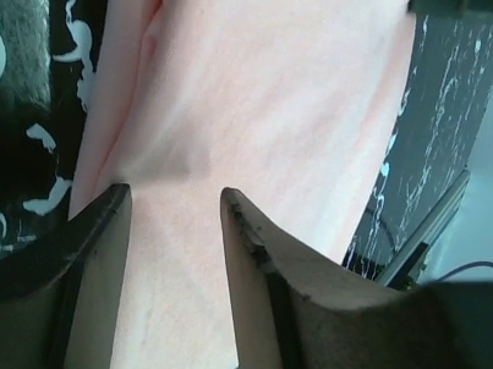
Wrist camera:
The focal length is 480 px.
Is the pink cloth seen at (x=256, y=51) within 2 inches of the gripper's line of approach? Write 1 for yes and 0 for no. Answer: 1
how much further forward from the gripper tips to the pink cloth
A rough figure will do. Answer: It's 2 inches.
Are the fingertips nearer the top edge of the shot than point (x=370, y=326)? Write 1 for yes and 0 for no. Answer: 1.
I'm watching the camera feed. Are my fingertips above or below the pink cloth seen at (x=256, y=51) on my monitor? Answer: The fingertips appear below the pink cloth seen at (x=256, y=51) in the picture.
